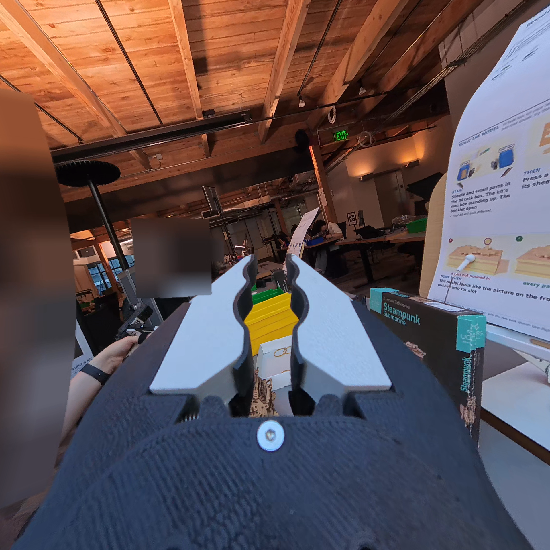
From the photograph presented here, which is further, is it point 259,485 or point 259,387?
point 259,387

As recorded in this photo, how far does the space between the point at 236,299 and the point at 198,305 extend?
0.050 ft

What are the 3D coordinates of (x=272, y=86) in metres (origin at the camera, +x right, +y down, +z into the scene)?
(-0.043, -2.941, 3.609)

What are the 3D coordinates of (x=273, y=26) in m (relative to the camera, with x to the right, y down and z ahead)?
(-0.022, -2.944, 2.734)

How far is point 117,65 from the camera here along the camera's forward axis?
2631 mm

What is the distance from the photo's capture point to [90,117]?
3.301 m

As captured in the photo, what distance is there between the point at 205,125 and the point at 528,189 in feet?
14.036

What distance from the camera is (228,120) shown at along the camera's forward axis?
3652 millimetres

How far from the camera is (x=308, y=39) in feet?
10.049

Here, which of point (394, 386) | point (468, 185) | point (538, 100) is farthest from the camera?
point (468, 185)

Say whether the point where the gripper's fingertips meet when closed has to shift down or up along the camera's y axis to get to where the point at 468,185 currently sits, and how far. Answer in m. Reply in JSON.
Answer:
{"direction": "up", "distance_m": 0.109}

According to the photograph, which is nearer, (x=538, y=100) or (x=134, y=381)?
(x=134, y=381)

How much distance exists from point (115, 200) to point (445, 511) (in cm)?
603.9

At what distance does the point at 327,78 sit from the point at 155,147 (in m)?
3.461

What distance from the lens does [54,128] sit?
3.277m

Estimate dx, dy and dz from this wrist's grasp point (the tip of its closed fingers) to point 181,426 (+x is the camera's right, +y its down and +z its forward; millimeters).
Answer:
(-19, 47, -101)

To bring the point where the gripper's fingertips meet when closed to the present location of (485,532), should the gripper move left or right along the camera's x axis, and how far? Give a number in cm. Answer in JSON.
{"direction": "right", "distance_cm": 3.7}

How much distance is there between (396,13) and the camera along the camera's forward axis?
2708mm

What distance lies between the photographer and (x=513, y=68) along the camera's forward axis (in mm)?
289

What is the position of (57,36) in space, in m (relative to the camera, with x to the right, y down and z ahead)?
(-2.039, -2.240, 2.165)

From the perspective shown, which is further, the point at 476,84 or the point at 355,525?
the point at 476,84

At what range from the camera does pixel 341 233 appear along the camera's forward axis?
440.3 centimetres

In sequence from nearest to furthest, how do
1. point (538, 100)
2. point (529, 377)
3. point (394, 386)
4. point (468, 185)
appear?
1. point (394, 386)
2. point (538, 100)
3. point (468, 185)
4. point (529, 377)

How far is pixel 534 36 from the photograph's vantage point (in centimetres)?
29.4

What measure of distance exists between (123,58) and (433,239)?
12.328ft

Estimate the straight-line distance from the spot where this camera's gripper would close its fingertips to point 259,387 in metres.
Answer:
0.358

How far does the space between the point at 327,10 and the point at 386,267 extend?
3555 mm
